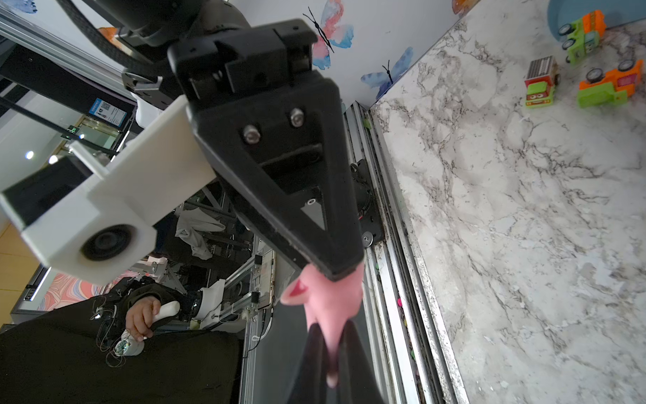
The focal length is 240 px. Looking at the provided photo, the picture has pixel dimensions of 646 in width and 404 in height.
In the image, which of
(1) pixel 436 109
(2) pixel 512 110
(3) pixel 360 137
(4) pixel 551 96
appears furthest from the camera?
(3) pixel 360 137

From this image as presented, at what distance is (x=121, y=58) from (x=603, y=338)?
17.81 inches

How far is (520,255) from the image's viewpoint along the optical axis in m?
0.292

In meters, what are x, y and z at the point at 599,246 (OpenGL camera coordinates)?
(0.290, -0.044, -0.243)

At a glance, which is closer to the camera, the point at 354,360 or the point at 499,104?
the point at 354,360

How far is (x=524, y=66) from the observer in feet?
1.174

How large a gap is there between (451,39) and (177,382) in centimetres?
115.2

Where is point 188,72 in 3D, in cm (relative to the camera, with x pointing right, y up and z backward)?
(-4.8, 4.3, -8.5)

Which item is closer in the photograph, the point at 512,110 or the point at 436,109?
the point at 512,110

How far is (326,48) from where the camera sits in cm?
58.2

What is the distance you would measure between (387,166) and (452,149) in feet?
0.446

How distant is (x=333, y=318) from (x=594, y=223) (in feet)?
1.103

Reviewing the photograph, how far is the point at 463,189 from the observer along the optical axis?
0.371m

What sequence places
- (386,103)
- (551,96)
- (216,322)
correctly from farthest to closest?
(216,322) → (386,103) → (551,96)

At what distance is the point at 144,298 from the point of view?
28.92 inches

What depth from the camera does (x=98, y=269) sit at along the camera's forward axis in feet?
0.311

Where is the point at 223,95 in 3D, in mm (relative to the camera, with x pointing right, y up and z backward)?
(-39, 39, -93)

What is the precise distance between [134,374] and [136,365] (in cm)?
2.4

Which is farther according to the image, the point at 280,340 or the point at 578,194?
the point at 280,340

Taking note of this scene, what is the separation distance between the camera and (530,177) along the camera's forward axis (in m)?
0.307

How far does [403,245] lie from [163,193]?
0.387 metres

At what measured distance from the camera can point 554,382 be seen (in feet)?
0.783

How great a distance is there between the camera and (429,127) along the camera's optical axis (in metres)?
0.459
